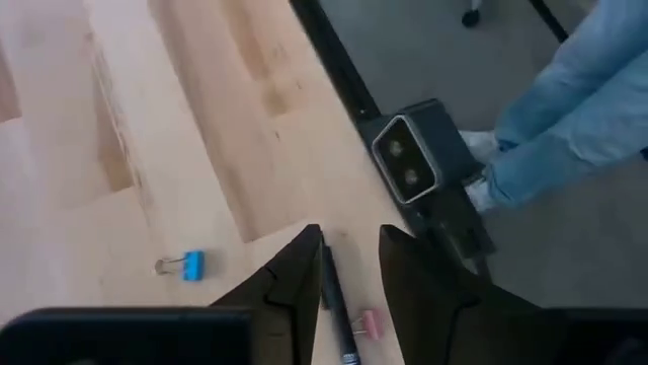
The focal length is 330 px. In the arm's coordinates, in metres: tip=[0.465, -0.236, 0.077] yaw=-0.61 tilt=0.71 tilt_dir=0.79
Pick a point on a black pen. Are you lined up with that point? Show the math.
Black pen: at (331, 290)
Where the gripper would land, going straight down: (323, 268)
Gap right in the image: about 0.004 m
Gap up in the image: about -0.012 m
Image right, in the arm's axes = (cos(yaw), sin(yaw)) = (cos(-0.61), sin(-0.61)) = (0.820, -0.573)
Image up, in the arm's axes = (-sin(yaw), cos(yaw)) = (0.573, 0.820)
Move = gap right * image right + gap up * image up = 0.004 * (0.820, -0.573) + (-0.012) * (0.573, 0.820) = (-0.004, -0.012) m
Goal = tip + move = (0.465, -0.236) + (-0.004, -0.012) = (0.461, -0.248) m
Length of the move = sqrt((-0.004)^2 + (-0.012)^2) = 0.013 m
Lined up (within 0.02 m)? 0.013 < 0.02, so yes
